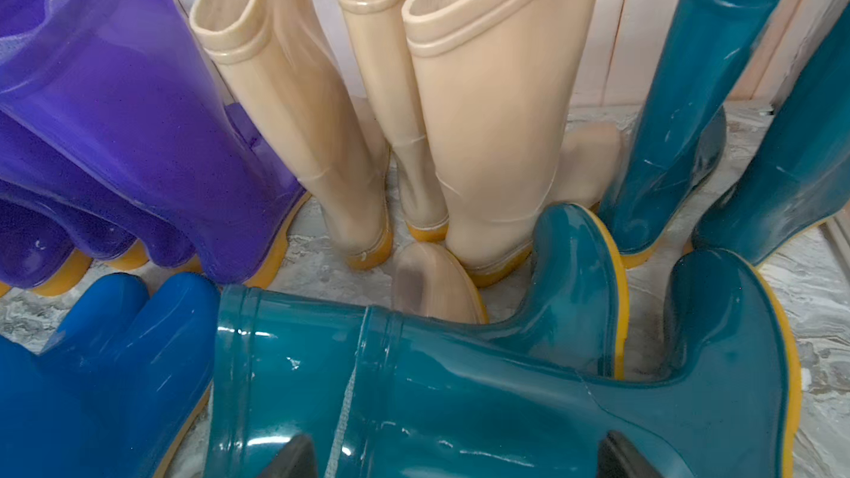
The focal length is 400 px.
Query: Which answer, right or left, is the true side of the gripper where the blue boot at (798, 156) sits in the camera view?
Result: right
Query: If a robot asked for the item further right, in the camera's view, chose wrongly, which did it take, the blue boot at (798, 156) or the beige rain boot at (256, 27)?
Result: the beige rain boot
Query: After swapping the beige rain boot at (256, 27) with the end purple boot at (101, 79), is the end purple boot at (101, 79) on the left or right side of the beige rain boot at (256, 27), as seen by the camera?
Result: right
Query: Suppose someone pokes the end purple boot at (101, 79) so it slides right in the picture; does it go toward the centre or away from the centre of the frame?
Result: toward the centre
